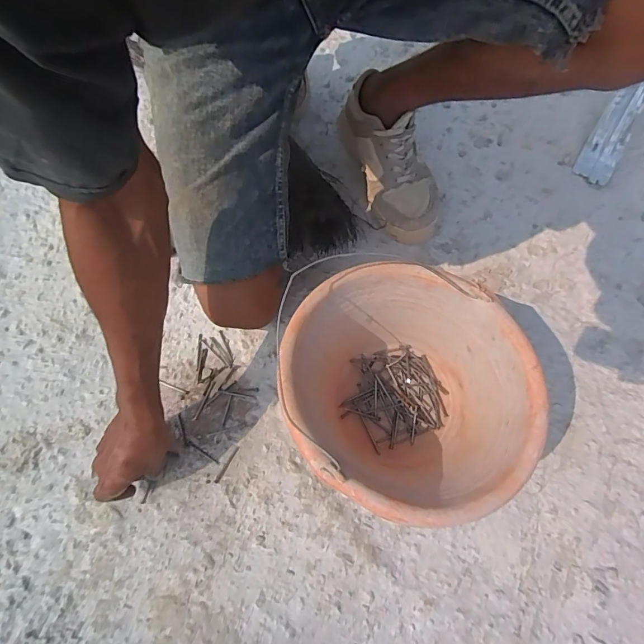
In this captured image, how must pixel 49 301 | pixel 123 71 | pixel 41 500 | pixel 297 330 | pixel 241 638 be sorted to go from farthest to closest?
pixel 49 301 > pixel 41 500 > pixel 241 638 > pixel 297 330 > pixel 123 71

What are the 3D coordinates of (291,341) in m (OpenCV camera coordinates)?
(-0.031, 0.020, 0.423)

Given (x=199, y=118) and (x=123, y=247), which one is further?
(x=199, y=118)

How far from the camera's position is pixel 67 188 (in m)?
0.29

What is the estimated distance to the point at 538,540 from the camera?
20.21 inches

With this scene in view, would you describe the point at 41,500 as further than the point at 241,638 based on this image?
Yes

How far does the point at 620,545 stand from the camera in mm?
506

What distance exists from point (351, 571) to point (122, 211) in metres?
0.47

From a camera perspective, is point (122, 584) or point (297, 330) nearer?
point (297, 330)

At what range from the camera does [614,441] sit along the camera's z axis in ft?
1.80

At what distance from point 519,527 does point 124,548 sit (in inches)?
19.26

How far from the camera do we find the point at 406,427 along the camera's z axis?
0.55 m

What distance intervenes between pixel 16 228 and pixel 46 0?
0.62 metres

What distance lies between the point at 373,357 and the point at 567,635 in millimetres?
390

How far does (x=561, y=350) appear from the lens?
1.940ft

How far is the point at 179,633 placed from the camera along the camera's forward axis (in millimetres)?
485

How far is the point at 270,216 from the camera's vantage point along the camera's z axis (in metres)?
0.51

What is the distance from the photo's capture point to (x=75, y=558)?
508mm

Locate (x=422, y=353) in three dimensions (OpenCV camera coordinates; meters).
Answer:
(0.139, 0.043, 0.572)

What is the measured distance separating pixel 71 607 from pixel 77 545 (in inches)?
2.67

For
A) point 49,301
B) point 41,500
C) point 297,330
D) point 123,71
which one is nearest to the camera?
point 123,71

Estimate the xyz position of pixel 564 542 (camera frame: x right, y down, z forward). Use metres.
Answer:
(0.300, 0.273, 0.512)

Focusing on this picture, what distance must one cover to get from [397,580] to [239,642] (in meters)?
0.20
